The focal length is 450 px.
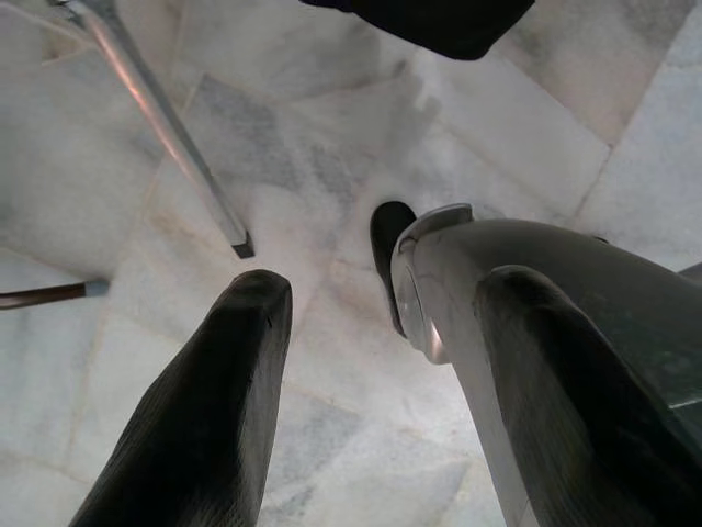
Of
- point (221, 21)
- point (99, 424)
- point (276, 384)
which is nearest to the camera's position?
point (276, 384)

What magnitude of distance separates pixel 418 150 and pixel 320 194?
14.3cm

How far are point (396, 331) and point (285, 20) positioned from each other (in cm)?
43.9

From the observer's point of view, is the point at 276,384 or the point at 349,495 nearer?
the point at 276,384

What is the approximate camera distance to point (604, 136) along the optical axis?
598 millimetres

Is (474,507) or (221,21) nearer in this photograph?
(221,21)

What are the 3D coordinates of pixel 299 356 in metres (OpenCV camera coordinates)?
(-0.077, 0.139, 0.640)

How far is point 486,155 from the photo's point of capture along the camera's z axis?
0.59 metres

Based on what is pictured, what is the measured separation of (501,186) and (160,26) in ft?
1.61

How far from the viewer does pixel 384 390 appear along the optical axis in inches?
25.30

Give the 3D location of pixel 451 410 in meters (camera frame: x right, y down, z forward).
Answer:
(0.140, 0.216, 0.635)

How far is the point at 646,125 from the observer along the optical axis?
23.53 inches

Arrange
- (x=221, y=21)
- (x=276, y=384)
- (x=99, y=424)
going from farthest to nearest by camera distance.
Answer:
(x=99, y=424)
(x=221, y=21)
(x=276, y=384)

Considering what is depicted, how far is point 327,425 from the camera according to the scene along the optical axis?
65.0 centimetres

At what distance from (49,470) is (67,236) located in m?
0.35

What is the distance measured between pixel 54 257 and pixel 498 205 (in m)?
0.62

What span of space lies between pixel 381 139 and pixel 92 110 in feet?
1.26

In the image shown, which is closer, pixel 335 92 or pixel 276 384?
pixel 276 384

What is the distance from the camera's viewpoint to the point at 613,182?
60.5cm

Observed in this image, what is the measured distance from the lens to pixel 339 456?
0.66 m

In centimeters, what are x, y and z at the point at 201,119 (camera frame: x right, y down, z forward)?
(-20.2, -18.5, 59.1)

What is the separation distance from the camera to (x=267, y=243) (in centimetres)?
62.0

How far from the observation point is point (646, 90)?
1.946 feet
